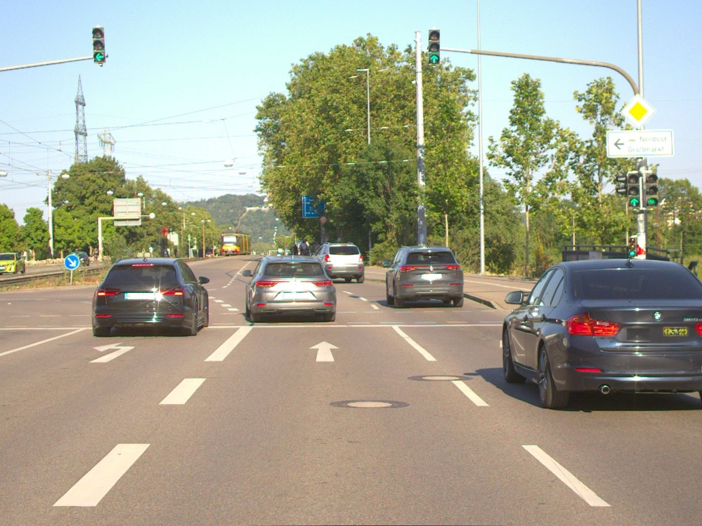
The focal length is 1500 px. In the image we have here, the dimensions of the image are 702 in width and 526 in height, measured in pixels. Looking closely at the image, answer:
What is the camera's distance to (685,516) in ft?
28.5

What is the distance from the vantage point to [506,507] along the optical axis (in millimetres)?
9017

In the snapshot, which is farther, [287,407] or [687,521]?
[287,407]

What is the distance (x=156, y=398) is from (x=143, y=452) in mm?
4226

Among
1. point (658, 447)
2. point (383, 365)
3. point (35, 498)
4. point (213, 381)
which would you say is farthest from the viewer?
point (383, 365)

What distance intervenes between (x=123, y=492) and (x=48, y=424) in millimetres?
3894

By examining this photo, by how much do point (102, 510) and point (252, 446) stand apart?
10.2 feet

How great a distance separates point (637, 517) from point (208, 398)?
7934 mm

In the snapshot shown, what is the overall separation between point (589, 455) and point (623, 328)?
1.99m

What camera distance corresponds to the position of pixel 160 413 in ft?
46.6

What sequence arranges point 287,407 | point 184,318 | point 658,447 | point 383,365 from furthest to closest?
point 184,318, point 383,365, point 287,407, point 658,447

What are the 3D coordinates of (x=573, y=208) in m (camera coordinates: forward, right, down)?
(51.72, 7.68, -1.87)

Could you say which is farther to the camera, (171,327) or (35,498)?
(171,327)

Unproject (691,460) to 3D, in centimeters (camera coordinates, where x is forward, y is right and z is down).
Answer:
(1106, 251, 145)

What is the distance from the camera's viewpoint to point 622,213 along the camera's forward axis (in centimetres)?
5064

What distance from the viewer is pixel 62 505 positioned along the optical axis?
29.8ft

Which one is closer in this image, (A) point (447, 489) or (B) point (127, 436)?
(A) point (447, 489)

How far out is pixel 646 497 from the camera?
9426 millimetres

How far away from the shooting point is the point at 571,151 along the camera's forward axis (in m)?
62.7

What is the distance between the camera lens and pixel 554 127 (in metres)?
62.0

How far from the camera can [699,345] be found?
1307 centimetres

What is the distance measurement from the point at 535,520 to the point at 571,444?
3415 mm

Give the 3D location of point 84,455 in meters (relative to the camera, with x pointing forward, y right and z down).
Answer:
(11.32, -2.00, 1.43)
